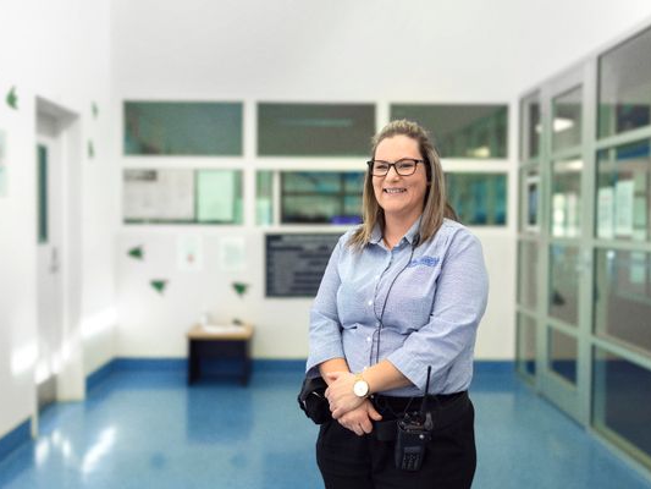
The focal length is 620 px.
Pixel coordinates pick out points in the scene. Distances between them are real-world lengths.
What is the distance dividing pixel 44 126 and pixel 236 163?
63.1 inches

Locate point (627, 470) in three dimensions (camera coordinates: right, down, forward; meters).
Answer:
(1.60, 1.20, 3.29)

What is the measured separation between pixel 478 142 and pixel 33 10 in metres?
3.55

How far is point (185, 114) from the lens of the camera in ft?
17.5

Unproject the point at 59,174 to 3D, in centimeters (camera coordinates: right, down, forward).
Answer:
(-193, -51, 445)

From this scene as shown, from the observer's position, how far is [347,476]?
4.88ft

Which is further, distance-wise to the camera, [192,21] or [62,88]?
[192,21]

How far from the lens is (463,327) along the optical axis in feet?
4.66

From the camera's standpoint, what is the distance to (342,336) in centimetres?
159

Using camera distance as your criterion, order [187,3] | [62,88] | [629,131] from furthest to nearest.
[187,3]
[62,88]
[629,131]

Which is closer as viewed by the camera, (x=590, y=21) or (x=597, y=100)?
(x=597, y=100)

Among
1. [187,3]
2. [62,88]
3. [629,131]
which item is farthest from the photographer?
[187,3]

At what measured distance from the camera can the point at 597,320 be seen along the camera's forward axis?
3.78 metres

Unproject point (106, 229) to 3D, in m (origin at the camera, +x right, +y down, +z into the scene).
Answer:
(-1.83, -0.13, 5.13)

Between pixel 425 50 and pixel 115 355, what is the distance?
3735mm

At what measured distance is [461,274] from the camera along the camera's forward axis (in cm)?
144

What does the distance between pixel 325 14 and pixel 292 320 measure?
8.61 ft

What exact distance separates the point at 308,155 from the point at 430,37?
4.69ft

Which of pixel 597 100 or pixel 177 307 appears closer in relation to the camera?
pixel 597 100

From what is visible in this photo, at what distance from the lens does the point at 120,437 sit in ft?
12.2

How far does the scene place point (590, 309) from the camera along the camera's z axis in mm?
3804

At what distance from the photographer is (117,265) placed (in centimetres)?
535

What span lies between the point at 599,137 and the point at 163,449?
3.19 meters
